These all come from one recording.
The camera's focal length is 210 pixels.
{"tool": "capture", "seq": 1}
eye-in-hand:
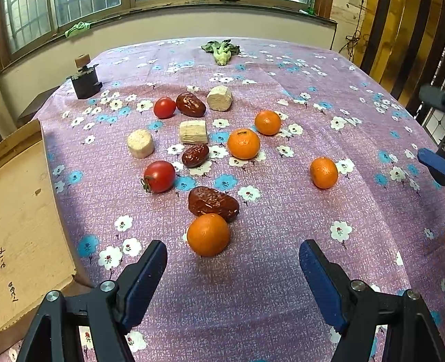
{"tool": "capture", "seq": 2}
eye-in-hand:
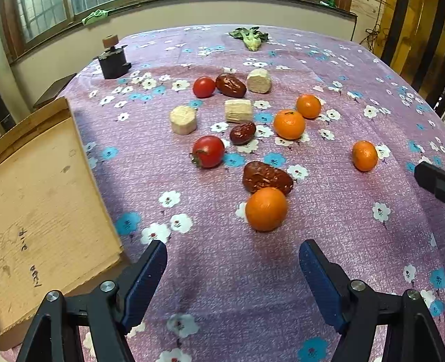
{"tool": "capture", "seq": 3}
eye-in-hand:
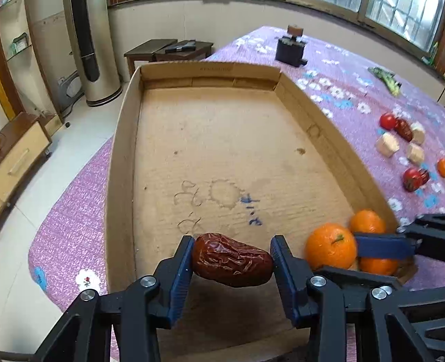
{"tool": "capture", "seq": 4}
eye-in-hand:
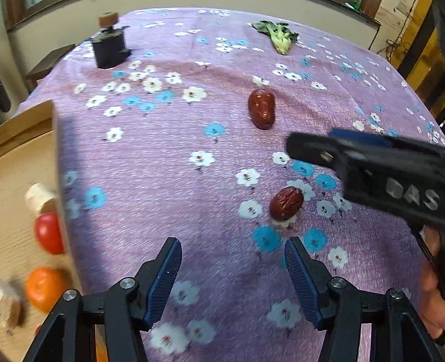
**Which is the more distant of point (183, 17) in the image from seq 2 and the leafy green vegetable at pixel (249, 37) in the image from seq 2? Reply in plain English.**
For point (183, 17) in the image from seq 2 versus the leafy green vegetable at pixel (249, 37) in the image from seq 2, the deeper object is point (183, 17) in the image from seq 2.

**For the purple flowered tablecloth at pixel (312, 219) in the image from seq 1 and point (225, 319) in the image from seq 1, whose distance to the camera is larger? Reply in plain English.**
Between the purple flowered tablecloth at pixel (312, 219) in the image from seq 1 and point (225, 319) in the image from seq 1, the more distant from the lens is the purple flowered tablecloth at pixel (312, 219) in the image from seq 1.

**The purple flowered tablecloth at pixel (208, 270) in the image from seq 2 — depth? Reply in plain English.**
Looking through the camera, the purple flowered tablecloth at pixel (208, 270) in the image from seq 2 is about 5.7 in away.

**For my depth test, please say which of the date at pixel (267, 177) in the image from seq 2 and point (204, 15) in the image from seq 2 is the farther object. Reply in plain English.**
Measured from the camera, the farther of the date at pixel (267, 177) in the image from seq 2 and point (204, 15) in the image from seq 2 is point (204, 15) in the image from seq 2.

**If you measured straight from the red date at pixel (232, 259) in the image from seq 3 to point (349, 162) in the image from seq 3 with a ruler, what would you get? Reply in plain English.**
The direct distance between the red date at pixel (232, 259) in the image from seq 3 and point (349, 162) in the image from seq 3 works out to 6.2 in.

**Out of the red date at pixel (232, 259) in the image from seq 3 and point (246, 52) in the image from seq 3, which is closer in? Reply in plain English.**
Of the red date at pixel (232, 259) in the image from seq 3 and point (246, 52) in the image from seq 3, the shallower in depth is the red date at pixel (232, 259) in the image from seq 3.

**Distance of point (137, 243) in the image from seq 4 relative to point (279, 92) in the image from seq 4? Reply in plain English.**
Going straight from point (279, 92) in the image from seq 4 to point (137, 243) in the image from seq 4 covers 8.7 in.

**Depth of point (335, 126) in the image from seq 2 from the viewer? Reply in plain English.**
From where the picture was taken, point (335, 126) in the image from seq 2 is about 9.5 in away.

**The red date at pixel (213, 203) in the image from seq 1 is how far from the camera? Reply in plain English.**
The depth of the red date at pixel (213, 203) in the image from seq 1 is 6.7 in.

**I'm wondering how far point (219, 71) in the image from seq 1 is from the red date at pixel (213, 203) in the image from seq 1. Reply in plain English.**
The vector from the red date at pixel (213, 203) in the image from seq 1 to point (219, 71) in the image from seq 1 has a length of 13.4 in.

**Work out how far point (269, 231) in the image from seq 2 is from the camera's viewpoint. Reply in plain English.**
Seen from the camera, point (269, 231) in the image from seq 2 lies at a depth of 6.5 in.

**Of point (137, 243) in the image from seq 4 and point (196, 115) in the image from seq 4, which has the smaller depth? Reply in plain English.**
Of point (137, 243) in the image from seq 4 and point (196, 115) in the image from seq 4, the shallower in depth is point (137, 243) in the image from seq 4.

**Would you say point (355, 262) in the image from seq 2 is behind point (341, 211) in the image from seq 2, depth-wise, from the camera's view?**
Nope

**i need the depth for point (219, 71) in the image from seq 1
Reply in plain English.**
By my estimate, point (219, 71) in the image from seq 1 is 15.9 in from the camera.

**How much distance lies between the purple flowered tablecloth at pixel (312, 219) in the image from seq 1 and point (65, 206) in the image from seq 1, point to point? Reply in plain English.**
A straight line from the purple flowered tablecloth at pixel (312, 219) in the image from seq 1 to point (65, 206) in the image from seq 1 would be 10.4 in long.

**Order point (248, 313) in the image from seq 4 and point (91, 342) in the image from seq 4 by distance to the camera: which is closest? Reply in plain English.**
For point (248, 313) in the image from seq 4 versus point (91, 342) in the image from seq 4, closer to the camera is point (91, 342) in the image from seq 4.

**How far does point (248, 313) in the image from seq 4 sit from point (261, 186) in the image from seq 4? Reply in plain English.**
From point (261, 186) in the image from seq 4 to point (248, 313) in the image from seq 4 it is 4.0 in.

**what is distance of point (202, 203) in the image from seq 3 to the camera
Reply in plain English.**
The estimated depth of point (202, 203) in the image from seq 3 from the camera is 6.3 in.

